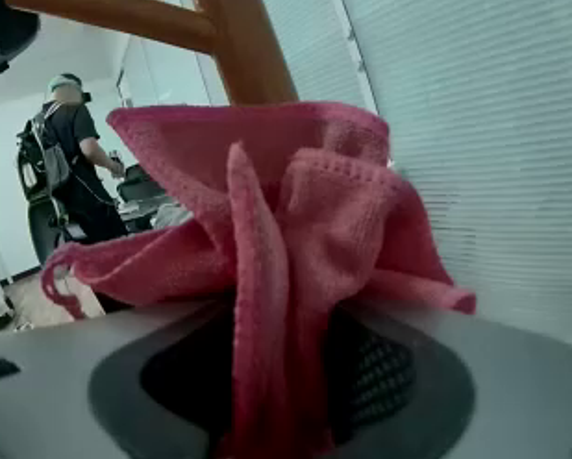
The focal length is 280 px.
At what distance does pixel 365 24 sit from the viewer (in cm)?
62.8

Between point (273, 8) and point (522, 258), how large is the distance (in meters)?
1.164

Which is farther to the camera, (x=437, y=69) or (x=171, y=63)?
(x=171, y=63)

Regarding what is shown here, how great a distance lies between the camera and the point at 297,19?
0.769 meters

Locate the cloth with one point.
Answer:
(269,232)

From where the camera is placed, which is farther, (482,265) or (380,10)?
(482,265)

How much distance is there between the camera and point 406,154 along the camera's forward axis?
2.537 ft

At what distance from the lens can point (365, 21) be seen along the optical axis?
2.039 ft

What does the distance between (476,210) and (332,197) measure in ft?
2.619

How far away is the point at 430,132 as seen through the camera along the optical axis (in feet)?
2.234

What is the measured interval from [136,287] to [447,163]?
0.805m

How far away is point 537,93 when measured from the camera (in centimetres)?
44.0

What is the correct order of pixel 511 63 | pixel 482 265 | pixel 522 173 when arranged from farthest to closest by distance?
1. pixel 482 265
2. pixel 522 173
3. pixel 511 63

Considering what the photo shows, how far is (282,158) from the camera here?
0.100m

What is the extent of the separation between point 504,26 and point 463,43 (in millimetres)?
104

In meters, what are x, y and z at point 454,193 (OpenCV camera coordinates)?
(0.479, -0.083, 0.726)

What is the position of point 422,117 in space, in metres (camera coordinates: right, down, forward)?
(0.379, -0.290, 0.673)

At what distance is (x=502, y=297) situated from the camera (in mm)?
772
